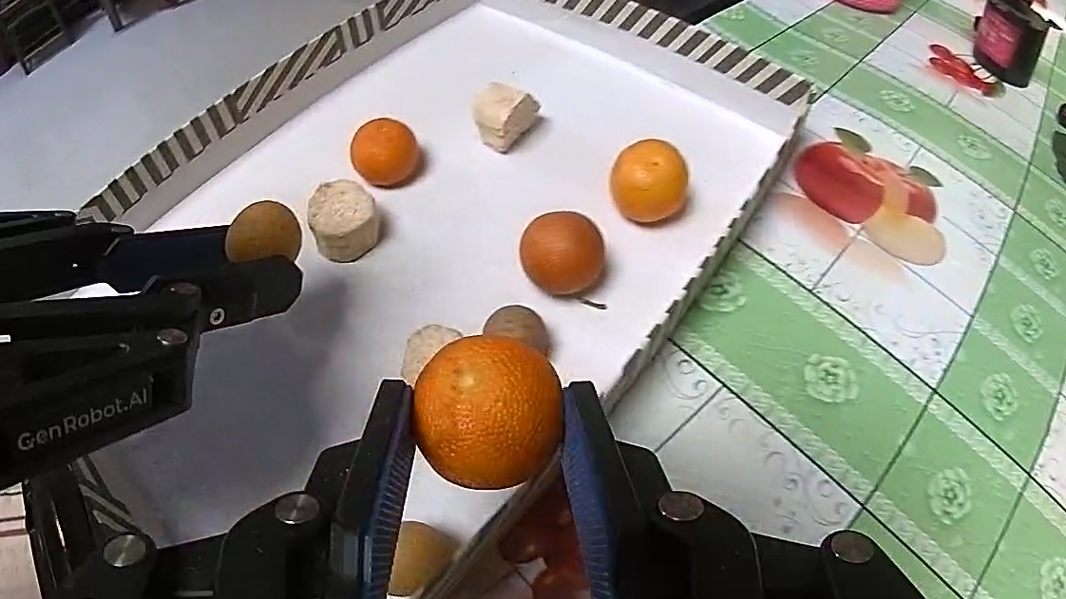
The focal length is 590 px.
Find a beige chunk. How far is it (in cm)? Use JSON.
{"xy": [343, 213], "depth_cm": 22.9}
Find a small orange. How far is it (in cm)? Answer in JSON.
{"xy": [485, 397], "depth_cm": 10.7}
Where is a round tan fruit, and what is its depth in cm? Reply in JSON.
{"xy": [264, 230], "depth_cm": 17.9}
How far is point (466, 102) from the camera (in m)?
0.295
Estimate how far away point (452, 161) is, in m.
0.268
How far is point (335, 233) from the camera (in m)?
0.225
